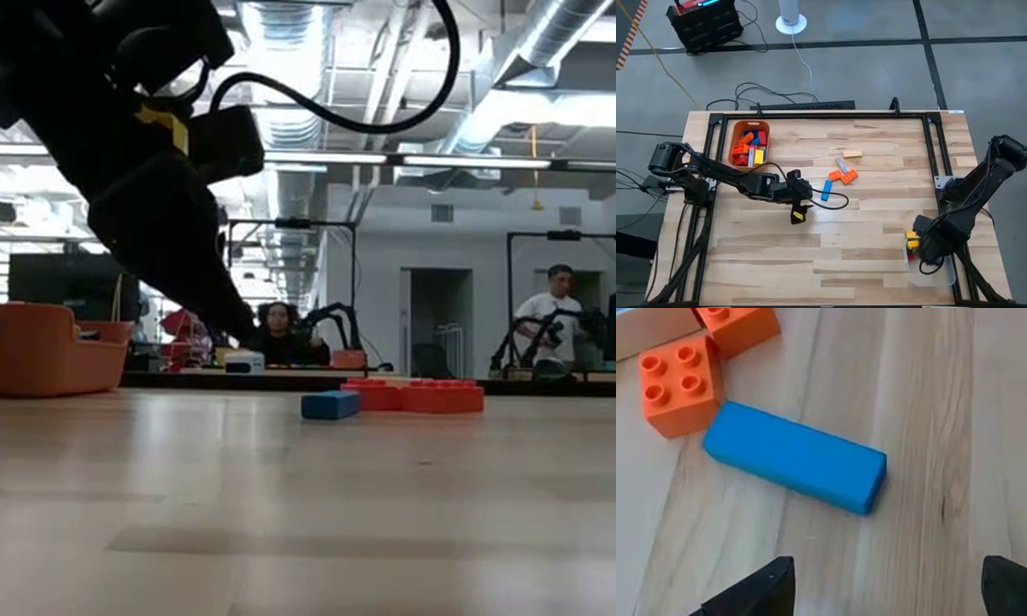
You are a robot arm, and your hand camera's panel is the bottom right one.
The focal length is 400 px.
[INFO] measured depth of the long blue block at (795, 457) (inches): 6
